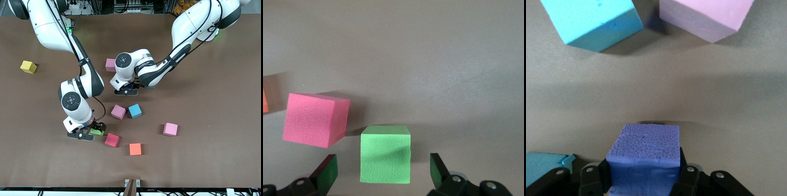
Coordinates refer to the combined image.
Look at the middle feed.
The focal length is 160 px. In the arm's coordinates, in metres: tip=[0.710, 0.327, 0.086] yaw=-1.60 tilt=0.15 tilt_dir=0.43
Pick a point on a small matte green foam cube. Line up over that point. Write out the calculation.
Small matte green foam cube: at (384, 154)
Spot straight below the gripper: (386, 148)
Gap right in the image ~ -0.003 m
Gap up in the image ~ -0.008 m
Image right, in the arm's axes = (cos(yaw), sin(yaw)) = (cos(-1.60), sin(-1.60)) = (-0.029, -1.000)
Image up, in the arm's axes = (-sin(yaw), cos(yaw)) = (1.000, -0.029)
Move = gap right * image right + gap up * image up = -0.003 * (-0.029, -1.000) + (-0.008) * (1.000, -0.029) = (-0.008, 0.003) m
New position = tip + move = (0.710, 0.327) + (-0.008, 0.003) = (0.702, 0.330) m
Length of the move = sqrt((-0.008)**2 + 0.003**2) = 0.009 m
Already lined up (within 0.02 m)? 0.009 < 0.02, so yes
